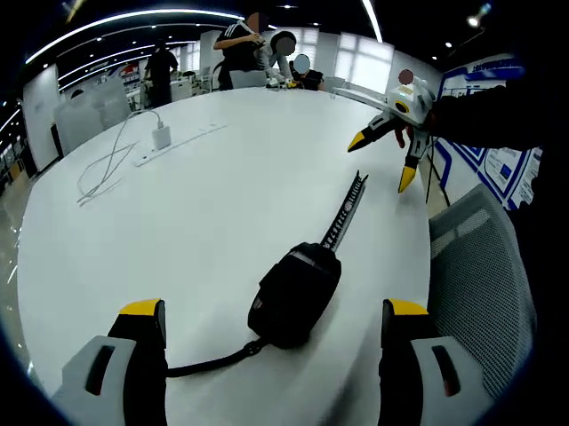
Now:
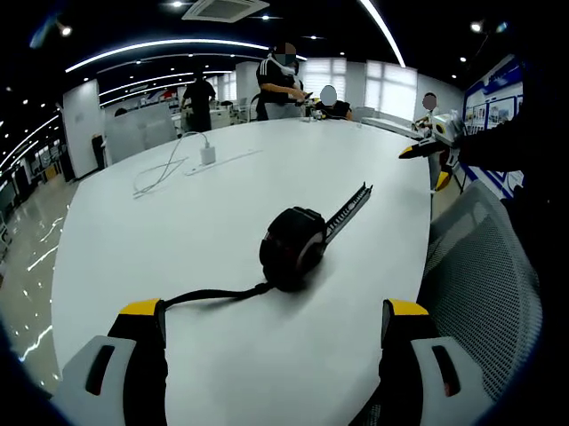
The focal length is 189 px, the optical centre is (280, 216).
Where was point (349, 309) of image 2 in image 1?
[359, 351]
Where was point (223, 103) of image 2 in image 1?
[185, 73]
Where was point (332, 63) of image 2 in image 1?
[303, 33]
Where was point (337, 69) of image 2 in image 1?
[308, 39]
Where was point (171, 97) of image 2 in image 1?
[132, 71]
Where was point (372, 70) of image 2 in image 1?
[345, 42]
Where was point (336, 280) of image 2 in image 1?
[341, 317]
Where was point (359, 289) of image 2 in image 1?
[368, 324]
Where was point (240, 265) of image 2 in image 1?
[216, 313]
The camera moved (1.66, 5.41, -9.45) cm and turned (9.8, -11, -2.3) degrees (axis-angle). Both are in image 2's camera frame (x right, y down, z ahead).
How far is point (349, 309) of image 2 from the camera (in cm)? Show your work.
Match in image 1: (359, 351)
Lens distortion: too large to triangulate
Depth ≈ 19.7 cm
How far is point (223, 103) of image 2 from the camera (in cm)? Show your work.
Match in image 1: (185, 73)
Lens distortion: too large to triangulate
Depth ≈ 474.6 cm
